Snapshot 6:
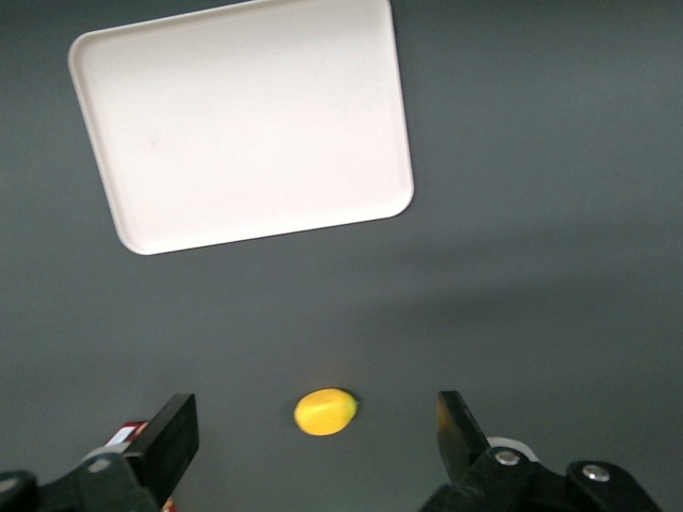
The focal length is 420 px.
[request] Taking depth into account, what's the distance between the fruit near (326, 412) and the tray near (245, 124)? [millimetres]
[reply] 383 millimetres
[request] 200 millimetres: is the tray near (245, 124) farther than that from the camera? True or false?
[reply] true
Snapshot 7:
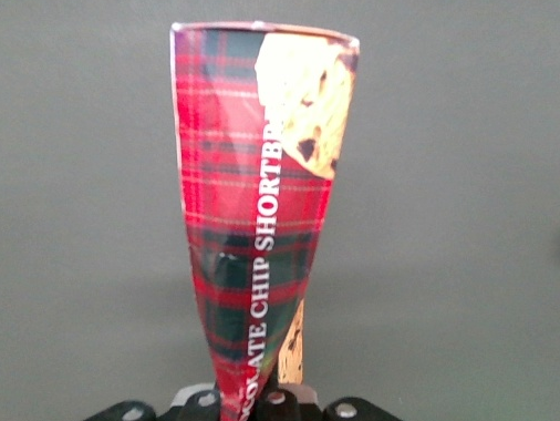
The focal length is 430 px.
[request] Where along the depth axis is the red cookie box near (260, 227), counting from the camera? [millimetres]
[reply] 90 millimetres
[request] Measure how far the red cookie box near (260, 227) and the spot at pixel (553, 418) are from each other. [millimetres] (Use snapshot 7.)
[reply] 466 millimetres
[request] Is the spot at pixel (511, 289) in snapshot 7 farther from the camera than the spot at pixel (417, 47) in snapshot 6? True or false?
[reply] false
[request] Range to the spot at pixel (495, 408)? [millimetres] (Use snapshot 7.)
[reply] 405 millimetres
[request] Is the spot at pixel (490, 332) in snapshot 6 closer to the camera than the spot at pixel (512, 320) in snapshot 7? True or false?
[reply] false
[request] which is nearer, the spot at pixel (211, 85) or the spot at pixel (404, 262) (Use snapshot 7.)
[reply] the spot at pixel (211, 85)
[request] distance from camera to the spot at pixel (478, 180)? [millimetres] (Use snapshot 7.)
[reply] 365 millimetres
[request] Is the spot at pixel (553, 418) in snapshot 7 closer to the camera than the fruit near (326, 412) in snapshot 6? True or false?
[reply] true
